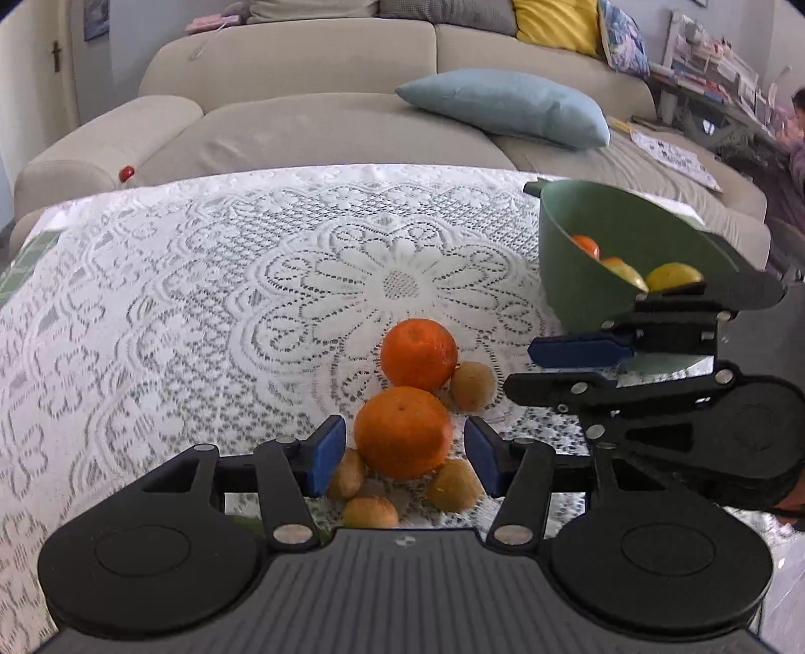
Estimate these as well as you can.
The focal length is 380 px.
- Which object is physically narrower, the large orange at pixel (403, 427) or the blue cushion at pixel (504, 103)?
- The large orange
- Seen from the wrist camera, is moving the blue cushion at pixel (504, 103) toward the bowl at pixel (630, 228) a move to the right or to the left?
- Right
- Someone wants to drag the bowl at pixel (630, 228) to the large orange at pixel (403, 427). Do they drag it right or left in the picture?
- Left
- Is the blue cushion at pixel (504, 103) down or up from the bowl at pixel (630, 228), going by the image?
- Up
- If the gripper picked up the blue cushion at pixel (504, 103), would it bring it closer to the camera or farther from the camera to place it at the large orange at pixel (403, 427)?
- Closer
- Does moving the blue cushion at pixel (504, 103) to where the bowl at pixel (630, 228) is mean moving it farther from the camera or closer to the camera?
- Closer
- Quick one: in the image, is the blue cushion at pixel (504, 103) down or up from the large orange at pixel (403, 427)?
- Up
